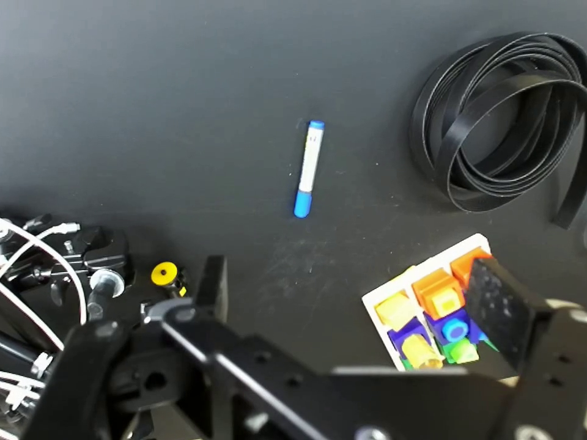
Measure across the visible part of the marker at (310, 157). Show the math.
Physical span: about 13.1 cm
Endpoints: (300, 218), (317, 121)
Span in the image = sqrt((317 - 300)^2 + (218 - 121)^2) = 98 px
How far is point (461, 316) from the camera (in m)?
0.70
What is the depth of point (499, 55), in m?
0.53
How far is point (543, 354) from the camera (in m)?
0.09
